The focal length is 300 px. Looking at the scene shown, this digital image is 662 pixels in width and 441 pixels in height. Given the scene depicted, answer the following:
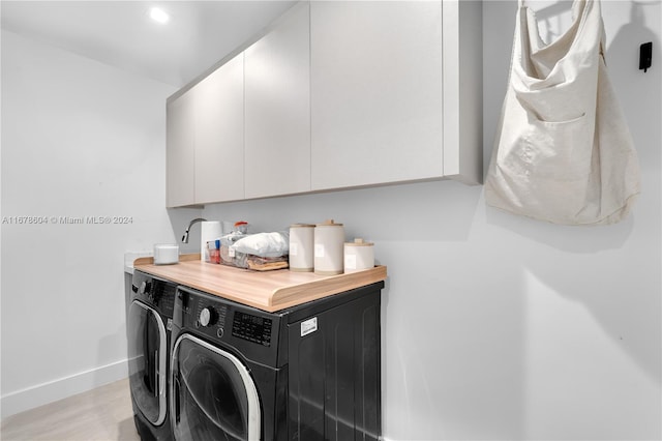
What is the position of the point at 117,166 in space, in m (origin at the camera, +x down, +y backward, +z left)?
(-0.42, -2.31, 1.65)

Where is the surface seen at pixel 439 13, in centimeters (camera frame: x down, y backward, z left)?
(-66, -96, -35)

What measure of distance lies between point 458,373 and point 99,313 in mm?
2487

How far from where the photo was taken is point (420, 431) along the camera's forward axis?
1329 mm

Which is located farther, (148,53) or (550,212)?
(148,53)

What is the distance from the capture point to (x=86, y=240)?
86.3 inches

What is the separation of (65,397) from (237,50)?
2.59 m

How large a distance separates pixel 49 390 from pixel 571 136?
312cm

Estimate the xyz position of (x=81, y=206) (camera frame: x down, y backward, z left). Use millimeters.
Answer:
(-101, -2162, 1806)

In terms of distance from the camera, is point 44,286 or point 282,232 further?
point 44,286

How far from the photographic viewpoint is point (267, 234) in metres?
1.58

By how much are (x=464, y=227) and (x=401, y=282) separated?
0.38 metres

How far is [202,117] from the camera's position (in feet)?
6.70

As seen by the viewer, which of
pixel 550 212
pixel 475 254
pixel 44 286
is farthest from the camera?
pixel 44 286

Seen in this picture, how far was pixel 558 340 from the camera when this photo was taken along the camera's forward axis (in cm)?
104

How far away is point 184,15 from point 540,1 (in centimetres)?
172

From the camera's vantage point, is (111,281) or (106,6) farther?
(111,281)

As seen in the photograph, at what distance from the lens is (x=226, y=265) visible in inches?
69.1

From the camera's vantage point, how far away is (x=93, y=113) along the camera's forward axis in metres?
2.20

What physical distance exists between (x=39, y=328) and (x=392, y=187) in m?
2.48

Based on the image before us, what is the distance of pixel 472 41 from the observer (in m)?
1.06

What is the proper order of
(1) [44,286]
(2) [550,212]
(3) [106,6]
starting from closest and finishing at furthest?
1. (2) [550,212]
2. (3) [106,6]
3. (1) [44,286]

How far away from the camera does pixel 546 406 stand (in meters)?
1.05
